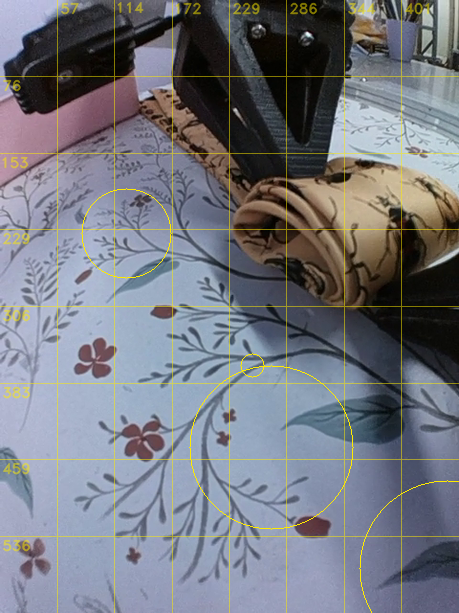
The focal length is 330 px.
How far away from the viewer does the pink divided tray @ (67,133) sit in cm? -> about 28.8cm
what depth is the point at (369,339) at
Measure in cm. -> about 9.4cm
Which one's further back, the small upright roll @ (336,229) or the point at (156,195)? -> the point at (156,195)
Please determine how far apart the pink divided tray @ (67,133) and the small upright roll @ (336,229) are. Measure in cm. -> about 33.3cm
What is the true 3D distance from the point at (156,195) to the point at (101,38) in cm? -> about 9.6cm
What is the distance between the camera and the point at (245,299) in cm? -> about 11.3cm
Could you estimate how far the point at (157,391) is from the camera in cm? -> about 9.4cm
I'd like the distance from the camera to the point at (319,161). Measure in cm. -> about 10.7cm
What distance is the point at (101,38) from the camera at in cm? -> about 8.8cm
